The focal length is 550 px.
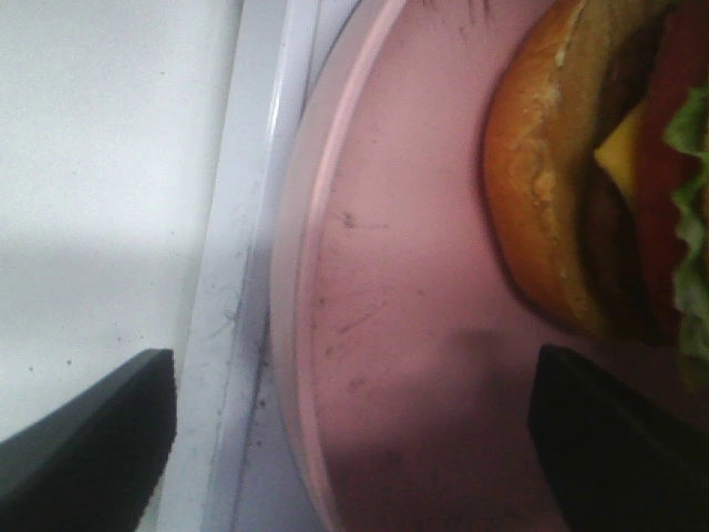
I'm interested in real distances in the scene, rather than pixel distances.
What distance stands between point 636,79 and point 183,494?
0.156 metres

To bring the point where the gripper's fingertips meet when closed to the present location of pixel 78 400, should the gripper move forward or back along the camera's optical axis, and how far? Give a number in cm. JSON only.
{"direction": "back", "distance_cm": 2.8}

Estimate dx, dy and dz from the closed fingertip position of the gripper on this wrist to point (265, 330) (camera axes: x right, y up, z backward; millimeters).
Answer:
(-22, 10, -14)

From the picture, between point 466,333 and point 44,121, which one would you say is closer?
point 44,121

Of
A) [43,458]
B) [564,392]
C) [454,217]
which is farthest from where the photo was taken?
[454,217]

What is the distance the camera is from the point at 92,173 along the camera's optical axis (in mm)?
153

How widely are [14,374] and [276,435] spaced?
7.2 cm

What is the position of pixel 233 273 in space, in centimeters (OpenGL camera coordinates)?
(-2.9, -0.7, -13.4)

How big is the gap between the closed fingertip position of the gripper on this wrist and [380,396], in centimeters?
2.7

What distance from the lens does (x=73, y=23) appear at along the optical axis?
0.147m

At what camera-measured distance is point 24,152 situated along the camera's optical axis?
144mm

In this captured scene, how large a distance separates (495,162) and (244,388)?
87 mm

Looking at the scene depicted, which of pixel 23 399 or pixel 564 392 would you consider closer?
pixel 564 392

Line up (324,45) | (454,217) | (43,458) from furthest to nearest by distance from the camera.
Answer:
(454,217)
(324,45)
(43,458)

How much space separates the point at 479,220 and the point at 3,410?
14.1 cm

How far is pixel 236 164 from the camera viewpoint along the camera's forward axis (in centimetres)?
13.8

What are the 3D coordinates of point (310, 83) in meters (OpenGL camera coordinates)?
(-0.011, 0.038, -0.132)

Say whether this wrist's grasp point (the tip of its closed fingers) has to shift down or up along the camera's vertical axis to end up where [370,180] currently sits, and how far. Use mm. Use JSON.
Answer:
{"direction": "up", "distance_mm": 47}

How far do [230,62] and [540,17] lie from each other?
0.091m

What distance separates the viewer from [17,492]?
0.219 feet

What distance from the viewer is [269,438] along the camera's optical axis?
14.3 centimetres

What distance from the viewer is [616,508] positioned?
0.293 feet

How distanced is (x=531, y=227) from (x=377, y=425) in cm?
6.6

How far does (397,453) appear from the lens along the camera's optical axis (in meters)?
0.148

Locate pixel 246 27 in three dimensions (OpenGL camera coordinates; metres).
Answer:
(-0.027, 0.055, -0.140)

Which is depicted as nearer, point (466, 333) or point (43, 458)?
point (43, 458)

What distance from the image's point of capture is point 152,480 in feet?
0.350
